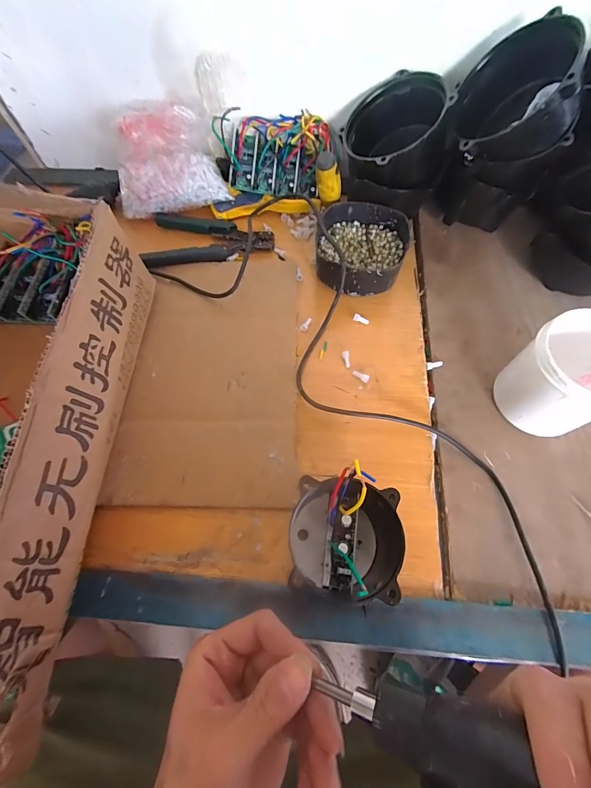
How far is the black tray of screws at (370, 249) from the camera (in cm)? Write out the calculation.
Edge pixels: (316, 244), (409, 244)
Physical size ≈ 12.6 cm
Apparent size = 409 - 316 = 93 px
Focal length ≈ 340 px
Depth = focal length * physical size / apparent size = 340 * 12.6 / 93 = 46.1 cm
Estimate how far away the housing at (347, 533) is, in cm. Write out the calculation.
Edge pixels: (356, 461), (356, 602)
Physical size ≈ 12.7 cm
Apparent size = 602 - 461 = 141 px
Depth = focal length * physical size / apparent size = 340 * 12.7 / 141 = 30.6 cm
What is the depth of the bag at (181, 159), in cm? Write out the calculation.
Edge pixels: (173, 101), (173, 212)
Physical size ≈ 16.2 cm
Apparent size = 212 - 101 = 111 px
Depth = focal length * physical size / apparent size = 340 * 16.2 / 111 = 49.6 cm
